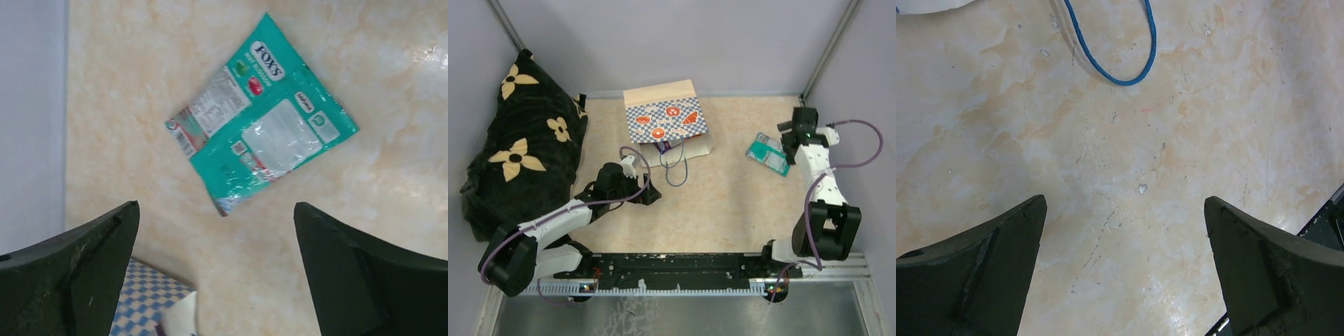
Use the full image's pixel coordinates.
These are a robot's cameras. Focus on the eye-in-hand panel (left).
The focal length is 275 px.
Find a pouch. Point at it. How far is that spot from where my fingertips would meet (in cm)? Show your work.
Where the fingertips would meet: pixel (217, 208), depth ≈ 14.9 cm
Pouch: pixel (262, 119), depth ≈ 26.7 cm
Ahead = object depth − fingertip depth = 26.7 − 14.9 = 11.8 cm
Right of the fingertips ≈ 4.2 cm
Down from the fingertips ≈ -7.0 cm
Total distance = √(ahead² + right² + down²) = √(11.8² + 4.2² + (-7.0)²) = 14.3 cm
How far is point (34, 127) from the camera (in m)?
0.445
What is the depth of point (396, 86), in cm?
22.2
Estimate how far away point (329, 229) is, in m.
0.105
